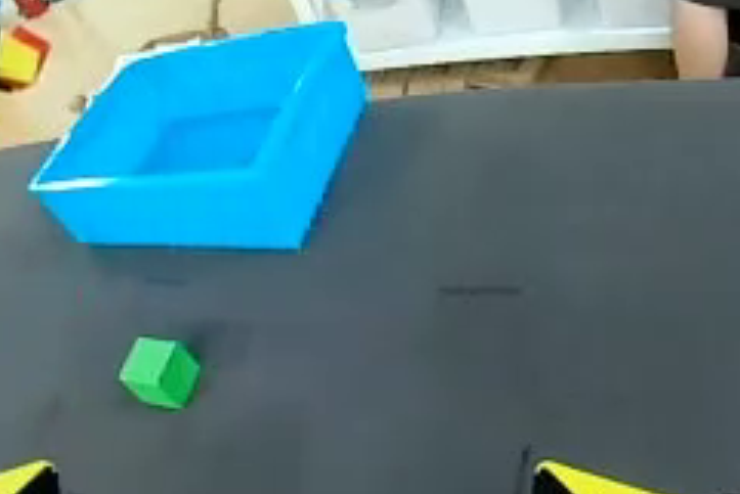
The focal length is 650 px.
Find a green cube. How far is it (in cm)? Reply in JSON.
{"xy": [158, 369], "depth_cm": 35.5}
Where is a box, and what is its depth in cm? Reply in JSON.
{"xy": [204, 182], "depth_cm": 38.8}
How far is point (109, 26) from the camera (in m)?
3.03
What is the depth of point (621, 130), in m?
0.38
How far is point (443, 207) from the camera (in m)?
0.40
